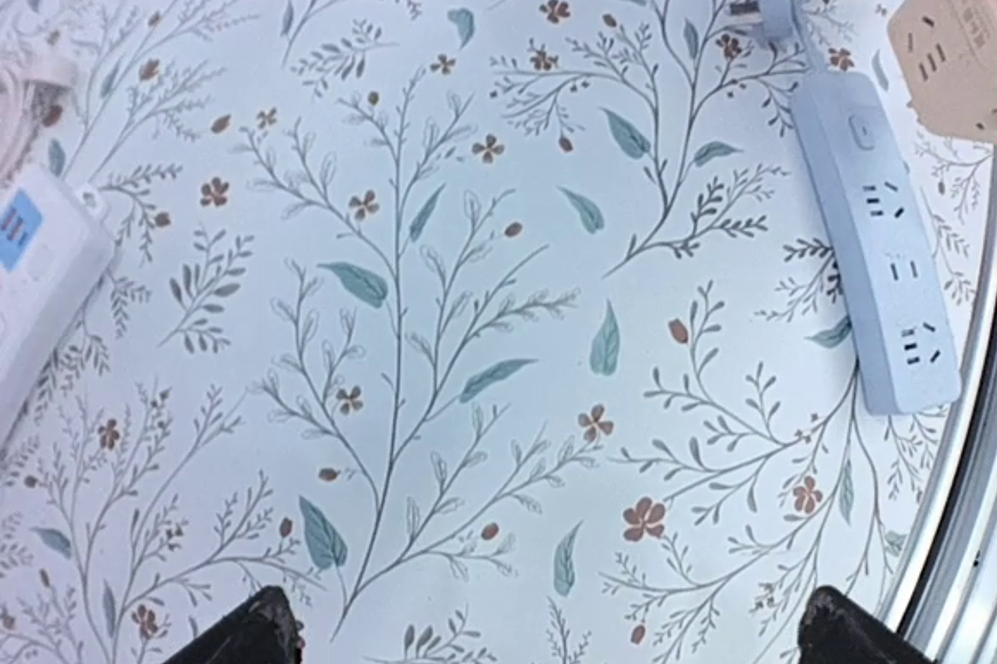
Query: Pushing a blind up over this picture from the bottom, which disappears first: the white power strip seen at x=56, y=242 or the beige cube plug adapter seen at x=984, y=26?
Result: The white power strip.
Query: To line the white power strip seen at x=56, y=242 up horizontally with the beige cube plug adapter seen at x=984, y=26 in the image, which way should it slide, left or right?
Result: Right.
Query: If a torch held at the camera lights two identical objects, which ends up lit more strongly, the beige cube plug adapter seen at x=984, y=26 or the white power strip seen at x=56, y=242?
Result: The beige cube plug adapter.
Query: In a depth map from this camera where larger values mean farther, would the beige cube plug adapter seen at x=984, y=26 have a larger value than the white power strip seen at x=56, y=242?
Result: No.
Query: A speaker who always confuses left and right asks for 'the left one' of the white power strip seen at x=56, y=242 and the beige cube plug adapter seen at x=984, y=26 in this picture. Which do they actually want, the beige cube plug adapter seen at x=984, y=26 or the white power strip seen at x=56, y=242?
Result: The beige cube plug adapter.
